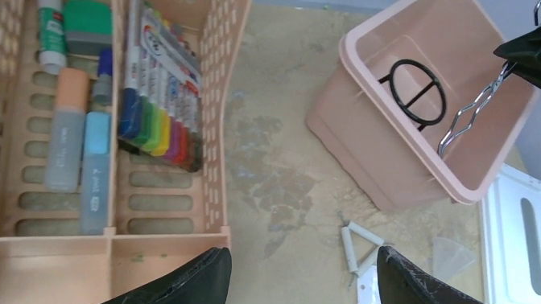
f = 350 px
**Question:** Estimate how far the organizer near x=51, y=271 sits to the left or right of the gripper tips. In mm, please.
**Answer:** 199 left

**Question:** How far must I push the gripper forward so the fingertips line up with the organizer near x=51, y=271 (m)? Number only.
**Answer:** 0.053

